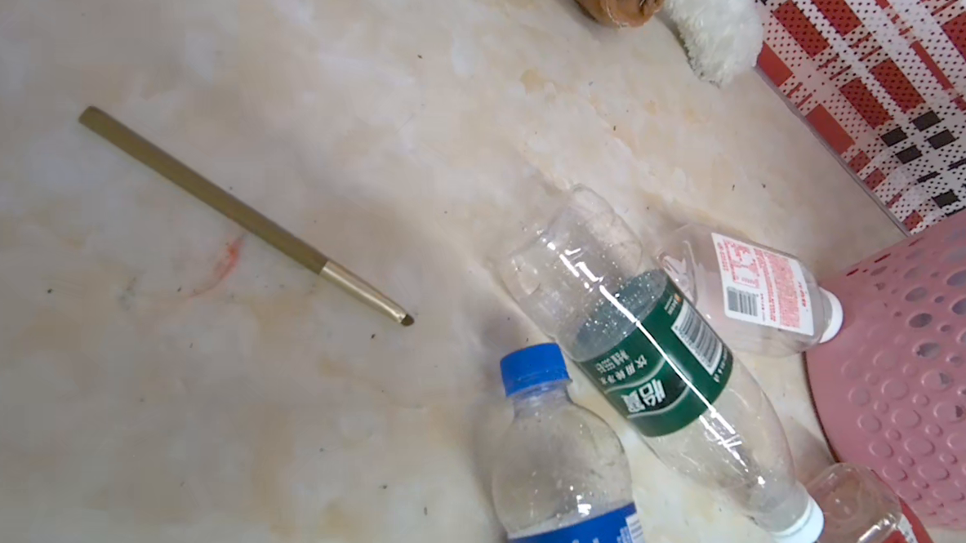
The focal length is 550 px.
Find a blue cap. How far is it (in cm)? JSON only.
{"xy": [528, 368], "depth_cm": 24.7}
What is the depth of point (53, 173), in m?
0.198
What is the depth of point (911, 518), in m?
0.325
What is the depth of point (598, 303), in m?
0.269
